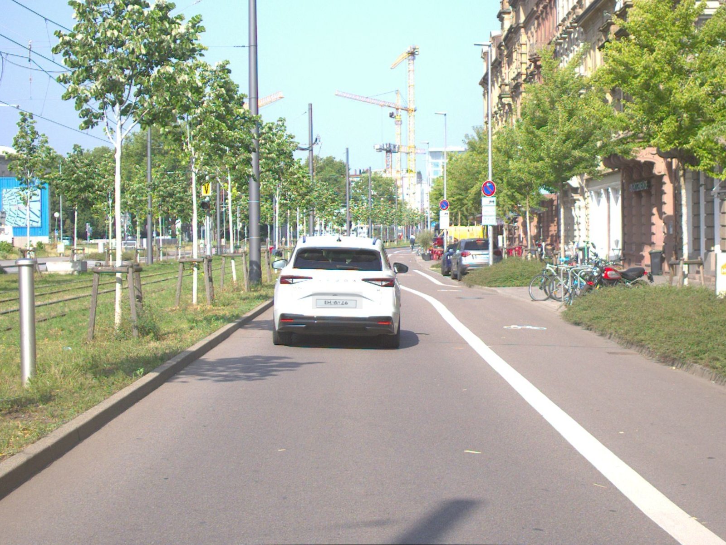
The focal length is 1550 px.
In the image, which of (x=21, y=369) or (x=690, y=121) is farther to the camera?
(x=690, y=121)

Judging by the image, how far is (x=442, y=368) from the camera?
18.7 metres

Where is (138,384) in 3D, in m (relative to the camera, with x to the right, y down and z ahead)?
(-2.13, 1.06, 14.77)

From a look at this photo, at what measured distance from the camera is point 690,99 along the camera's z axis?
99.8 ft

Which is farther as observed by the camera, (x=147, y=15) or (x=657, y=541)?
(x=147, y=15)

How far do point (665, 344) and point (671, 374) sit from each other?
3.01 m

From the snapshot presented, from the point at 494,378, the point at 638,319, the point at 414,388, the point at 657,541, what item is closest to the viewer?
the point at 657,541

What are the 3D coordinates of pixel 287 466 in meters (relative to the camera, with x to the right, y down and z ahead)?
(-0.51, 1.30, 10.46)

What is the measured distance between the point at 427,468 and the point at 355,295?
10.8 meters

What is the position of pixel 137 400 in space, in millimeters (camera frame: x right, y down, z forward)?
(-1983, 1121, 13701)

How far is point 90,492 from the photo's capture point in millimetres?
9226

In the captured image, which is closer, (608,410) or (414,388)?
(608,410)

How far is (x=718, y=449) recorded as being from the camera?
11.9 metres

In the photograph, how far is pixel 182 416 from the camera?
13088 millimetres

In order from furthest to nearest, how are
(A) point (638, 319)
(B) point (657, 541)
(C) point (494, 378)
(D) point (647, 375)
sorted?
(A) point (638, 319)
(D) point (647, 375)
(C) point (494, 378)
(B) point (657, 541)

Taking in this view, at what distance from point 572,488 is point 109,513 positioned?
2.99m

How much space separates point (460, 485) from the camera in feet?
32.3

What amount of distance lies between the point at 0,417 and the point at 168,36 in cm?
1017

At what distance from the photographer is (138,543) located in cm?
768

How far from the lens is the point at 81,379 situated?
15731mm

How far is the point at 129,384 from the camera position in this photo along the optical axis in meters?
14.9

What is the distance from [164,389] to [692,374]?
6868 mm

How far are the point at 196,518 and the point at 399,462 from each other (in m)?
2.65
